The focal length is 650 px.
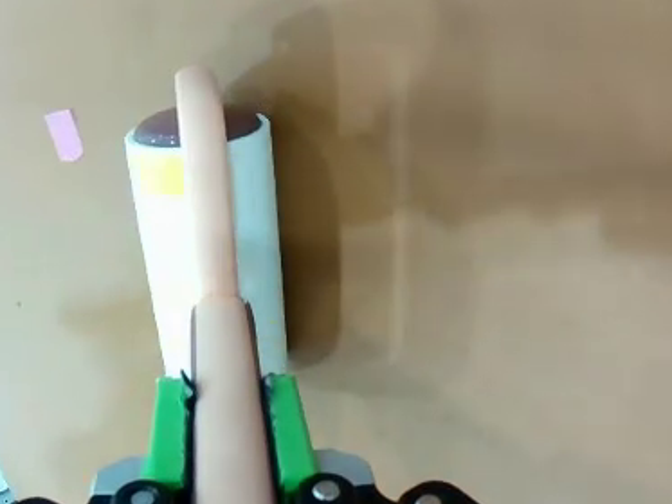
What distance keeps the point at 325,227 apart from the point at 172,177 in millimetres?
61

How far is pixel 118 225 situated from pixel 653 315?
0.226 m

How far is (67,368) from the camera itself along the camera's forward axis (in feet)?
1.247

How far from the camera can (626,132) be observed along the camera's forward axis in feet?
0.491

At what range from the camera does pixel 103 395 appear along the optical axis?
36.5cm

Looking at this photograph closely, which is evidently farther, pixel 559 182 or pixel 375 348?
pixel 375 348

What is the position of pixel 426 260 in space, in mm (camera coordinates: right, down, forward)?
(28, 2, 200)

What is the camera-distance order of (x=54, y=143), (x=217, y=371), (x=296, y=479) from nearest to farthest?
(x=296, y=479), (x=217, y=371), (x=54, y=143)

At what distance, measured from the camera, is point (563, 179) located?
16.4 centimetres

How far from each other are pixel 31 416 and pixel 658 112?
0.477 m

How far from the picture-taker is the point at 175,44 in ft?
0.735

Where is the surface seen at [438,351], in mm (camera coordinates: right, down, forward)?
(34, 32, 209)

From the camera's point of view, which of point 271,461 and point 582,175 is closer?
point 271,461

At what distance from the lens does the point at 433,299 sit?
0.668ft

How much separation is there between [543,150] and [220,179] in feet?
0.275

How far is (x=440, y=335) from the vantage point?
207 mm

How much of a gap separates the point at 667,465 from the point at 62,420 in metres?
0.388

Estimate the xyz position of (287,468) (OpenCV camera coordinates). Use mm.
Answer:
(-8, 40, 115)

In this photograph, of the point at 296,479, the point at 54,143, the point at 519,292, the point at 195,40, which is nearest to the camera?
the point at 296,479

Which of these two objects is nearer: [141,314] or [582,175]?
[582,175]

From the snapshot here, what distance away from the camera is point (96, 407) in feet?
1.244

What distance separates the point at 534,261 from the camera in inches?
7.02

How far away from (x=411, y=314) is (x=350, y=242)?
3.1 cm
